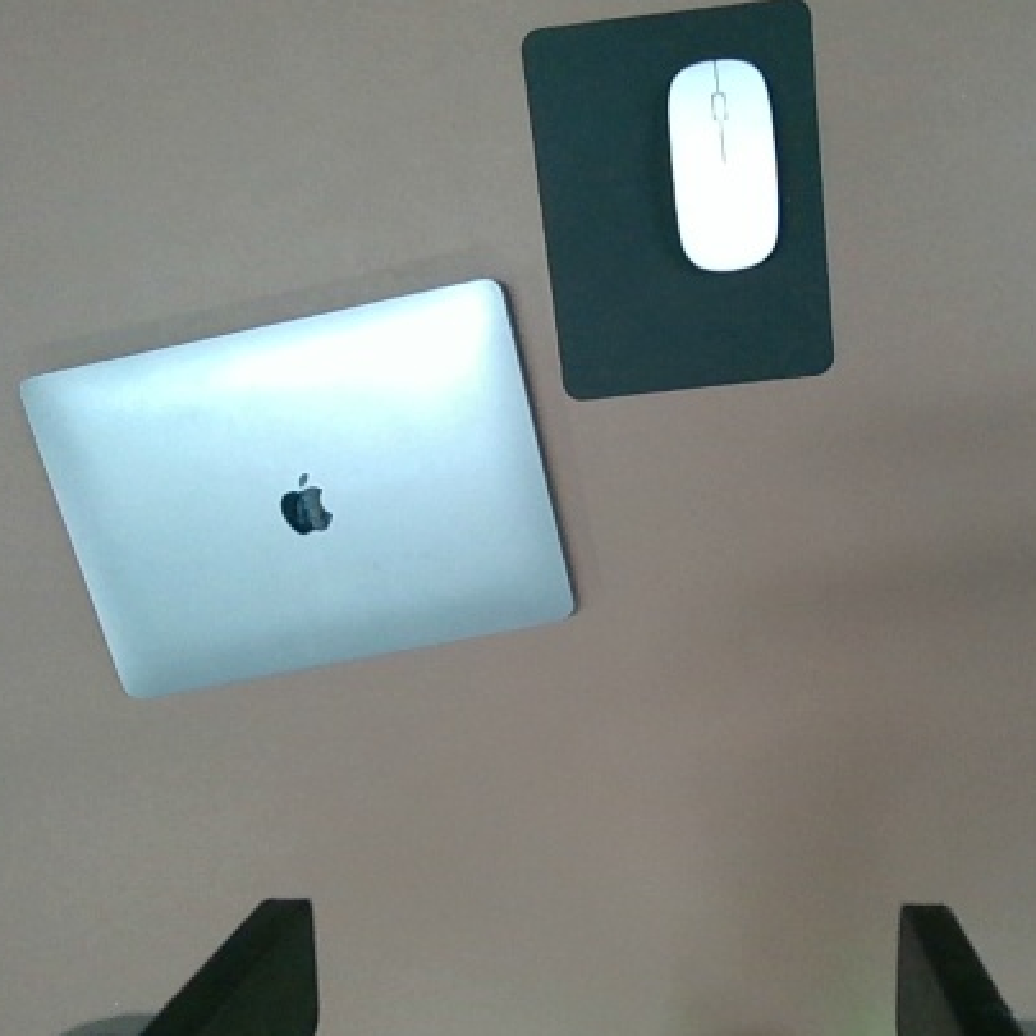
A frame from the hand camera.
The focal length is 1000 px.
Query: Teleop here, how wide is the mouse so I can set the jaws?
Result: 0.057 m
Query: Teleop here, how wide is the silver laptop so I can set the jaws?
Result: 0.210 m
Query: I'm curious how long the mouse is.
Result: 0.112 m
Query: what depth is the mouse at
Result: 0.546 m
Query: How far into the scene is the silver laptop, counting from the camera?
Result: 0.611 m
